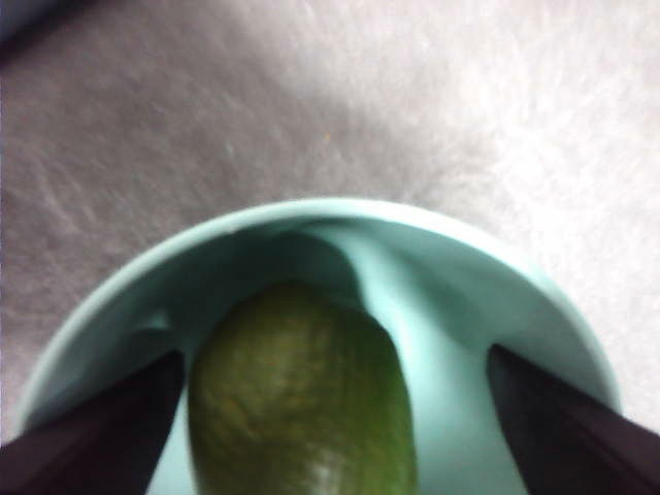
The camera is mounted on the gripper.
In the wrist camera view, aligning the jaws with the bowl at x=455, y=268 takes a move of 1.2 inches to the right and 0.9 inches up.
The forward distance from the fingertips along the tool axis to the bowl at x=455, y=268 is 0.4 inches.
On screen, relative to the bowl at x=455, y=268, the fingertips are lower.
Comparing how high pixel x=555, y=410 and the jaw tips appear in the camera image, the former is lower.
